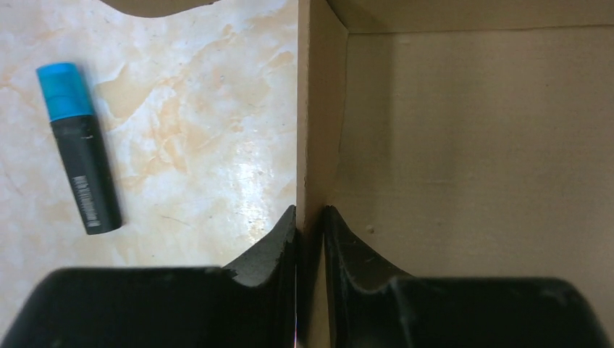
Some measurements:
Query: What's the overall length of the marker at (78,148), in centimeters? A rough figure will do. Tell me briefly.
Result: The overall length of the marker at (78,148) works out to 10 centimeters.
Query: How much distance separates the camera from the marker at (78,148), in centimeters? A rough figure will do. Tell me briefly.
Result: From the viewpoint of this photo, the marker at (78,148) is 19 centimeters away.
